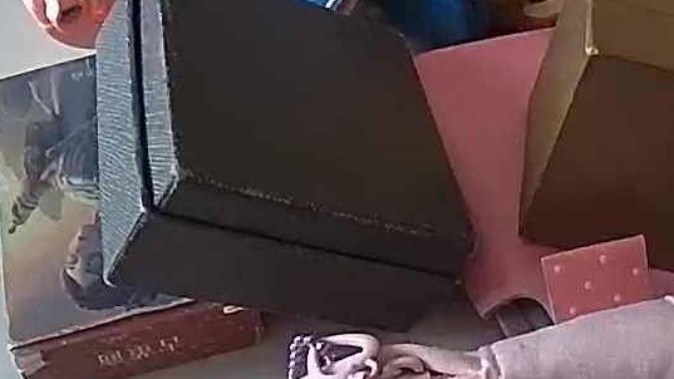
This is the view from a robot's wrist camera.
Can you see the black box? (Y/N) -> Y
